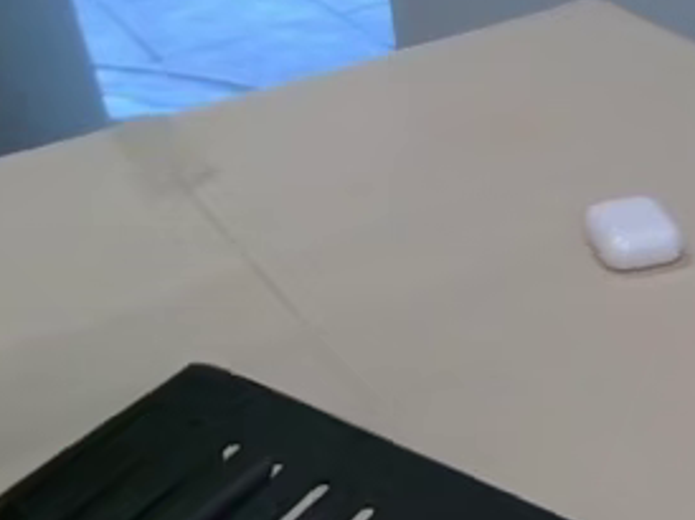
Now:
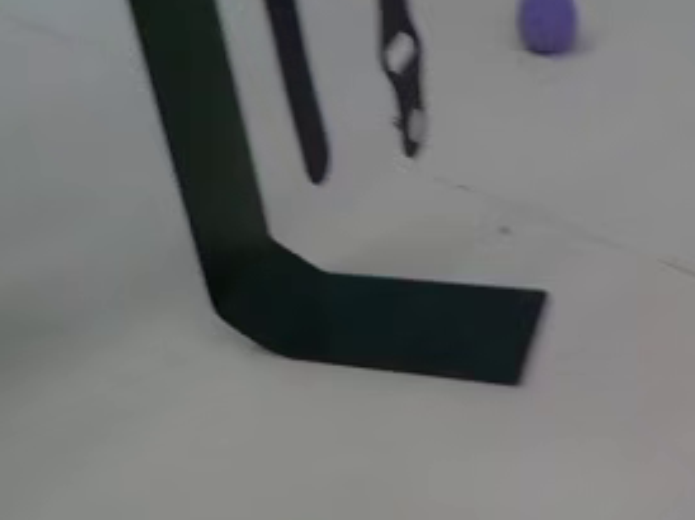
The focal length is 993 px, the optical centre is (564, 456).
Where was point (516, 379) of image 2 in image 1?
out of view
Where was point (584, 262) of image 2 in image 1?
out of view
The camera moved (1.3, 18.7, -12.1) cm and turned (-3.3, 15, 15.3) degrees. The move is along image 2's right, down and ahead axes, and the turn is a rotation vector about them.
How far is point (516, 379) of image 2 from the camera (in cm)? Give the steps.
Same point in image 1: out of view, so can't triangulate
Depth ≈ 36.3 cm
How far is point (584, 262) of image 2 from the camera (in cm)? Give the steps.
Same point in image 1: out of view, so can't triangulate
Depth ≈ 41.7 cm
